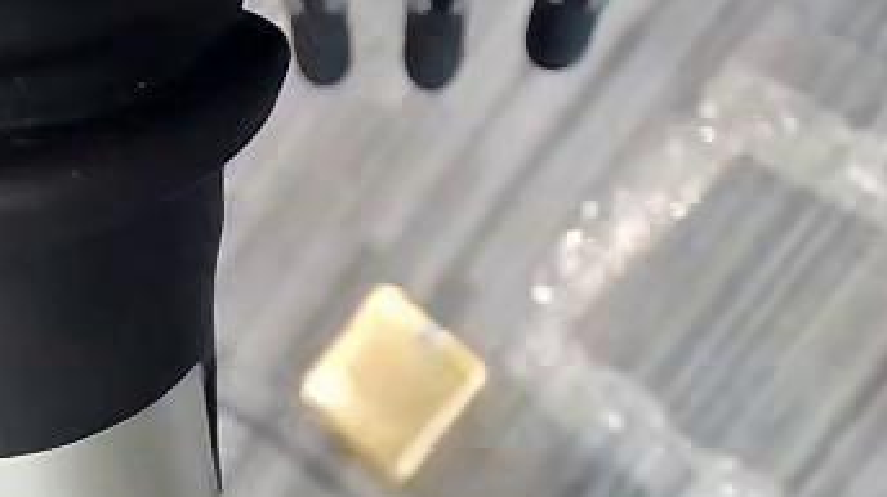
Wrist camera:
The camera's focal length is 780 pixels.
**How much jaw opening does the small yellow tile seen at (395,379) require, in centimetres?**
10.4 centimetres

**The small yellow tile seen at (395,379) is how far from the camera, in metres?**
0.571 metres

